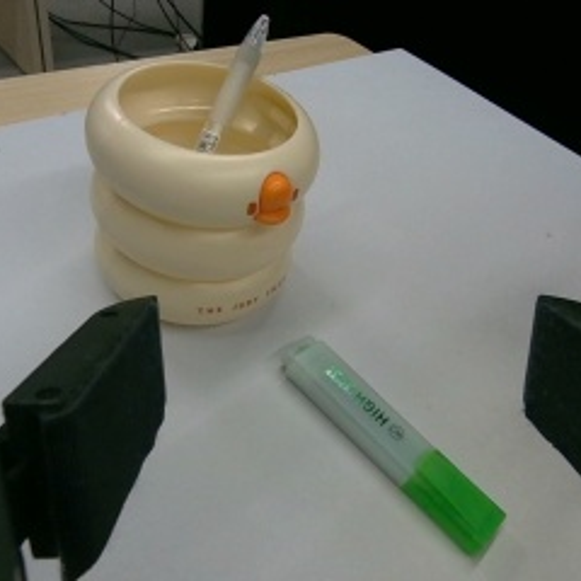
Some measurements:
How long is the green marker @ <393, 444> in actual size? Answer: It comes to about 121 mm.
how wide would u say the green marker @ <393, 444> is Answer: About 24 mm, judging by the image.
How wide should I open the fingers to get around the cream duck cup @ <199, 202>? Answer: Close to 96 mm.
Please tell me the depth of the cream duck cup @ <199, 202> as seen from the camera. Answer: Roughly 204 mm.
